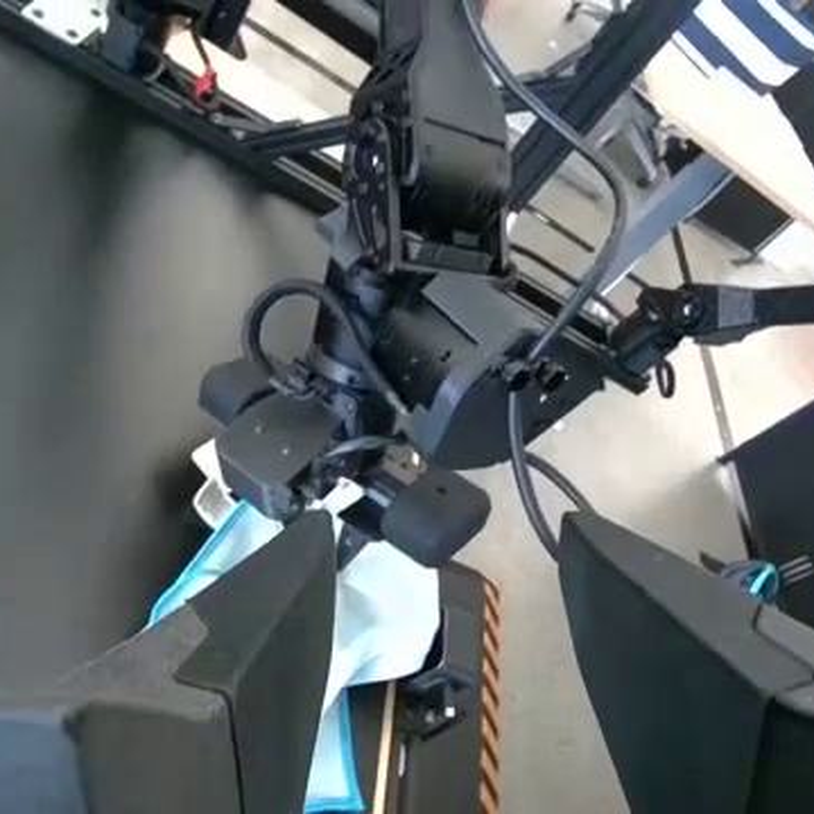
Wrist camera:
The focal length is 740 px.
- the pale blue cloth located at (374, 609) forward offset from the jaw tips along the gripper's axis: 267 mm
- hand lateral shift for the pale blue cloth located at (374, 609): 17 mm left
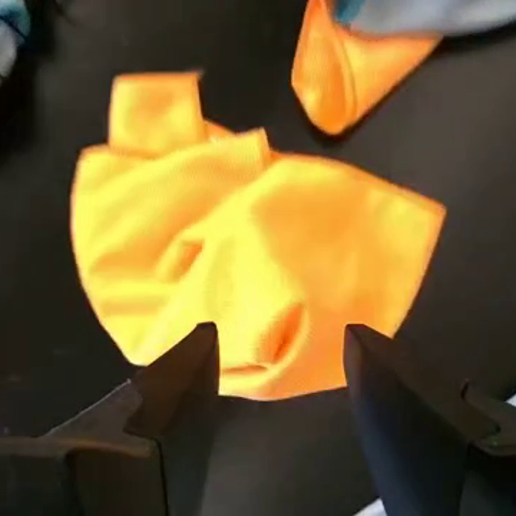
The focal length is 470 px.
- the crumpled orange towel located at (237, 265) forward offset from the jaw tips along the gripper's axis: 116 mm
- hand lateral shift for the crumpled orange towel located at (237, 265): 12 mm left
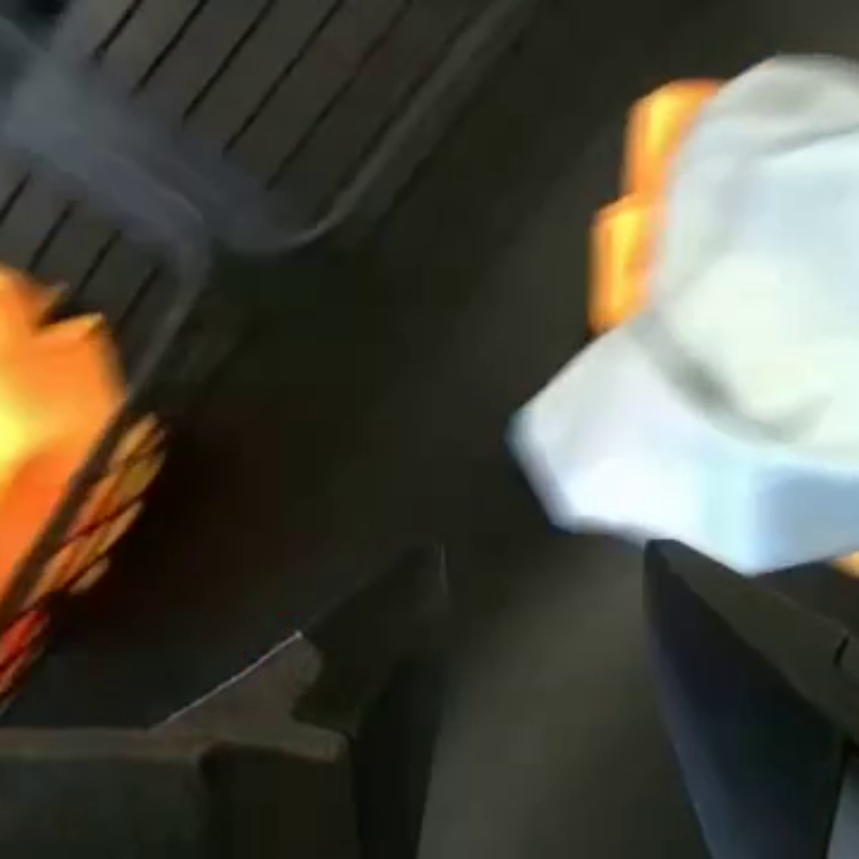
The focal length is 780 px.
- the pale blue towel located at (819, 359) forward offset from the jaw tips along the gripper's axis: 144 mm
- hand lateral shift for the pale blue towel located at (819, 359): 99 mm right
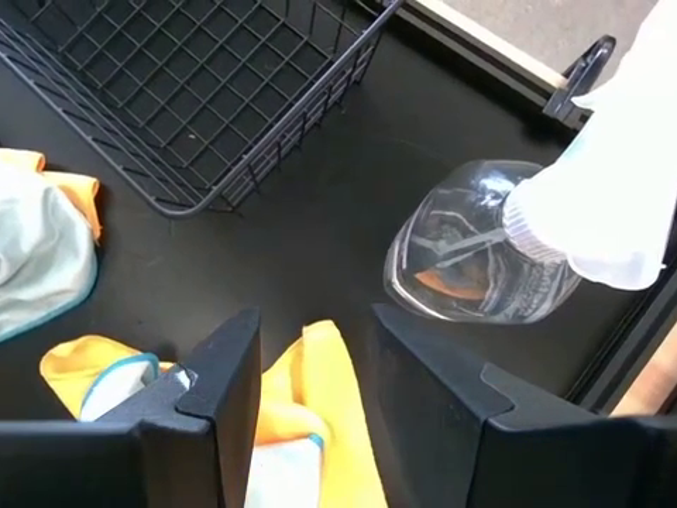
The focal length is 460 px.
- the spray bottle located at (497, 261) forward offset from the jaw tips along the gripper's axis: 87 mm
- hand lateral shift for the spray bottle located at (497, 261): 81 mm right
